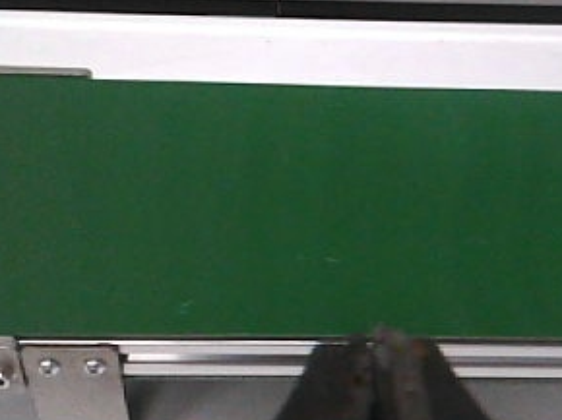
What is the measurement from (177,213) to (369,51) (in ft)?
0.784

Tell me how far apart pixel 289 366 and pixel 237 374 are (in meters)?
0.020

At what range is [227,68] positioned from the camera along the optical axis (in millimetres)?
568

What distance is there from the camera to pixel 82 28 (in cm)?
59.3

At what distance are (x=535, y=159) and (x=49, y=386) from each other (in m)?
0.222

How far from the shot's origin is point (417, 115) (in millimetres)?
435

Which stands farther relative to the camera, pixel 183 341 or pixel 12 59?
pixel 12 59

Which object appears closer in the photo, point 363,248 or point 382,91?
point 363,248

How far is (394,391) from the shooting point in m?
0.104

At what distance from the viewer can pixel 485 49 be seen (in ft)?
1.932

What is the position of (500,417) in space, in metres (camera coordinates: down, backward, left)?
(0.089, -0.405, -0.095)

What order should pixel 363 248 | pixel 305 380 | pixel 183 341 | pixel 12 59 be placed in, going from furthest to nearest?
pixel 12 59 > pixel 363 248 > pixel 183 341 > pixel 305 380

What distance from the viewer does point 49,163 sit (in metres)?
0.410

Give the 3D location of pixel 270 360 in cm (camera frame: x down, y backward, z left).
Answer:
(5.5, -35.2, 0.4)

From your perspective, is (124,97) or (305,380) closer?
(305,380)

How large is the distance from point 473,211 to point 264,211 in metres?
0.087

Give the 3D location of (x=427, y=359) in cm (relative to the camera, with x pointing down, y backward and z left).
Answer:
(1.7, -11.0, -1.7)

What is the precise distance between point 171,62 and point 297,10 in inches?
3.91

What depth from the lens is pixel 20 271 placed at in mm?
367

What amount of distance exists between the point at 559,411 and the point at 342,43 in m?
0.277

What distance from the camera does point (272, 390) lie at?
41.4 centimetres

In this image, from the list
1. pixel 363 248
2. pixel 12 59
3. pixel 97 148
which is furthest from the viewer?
pixel 12 59

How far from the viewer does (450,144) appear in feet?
1.379
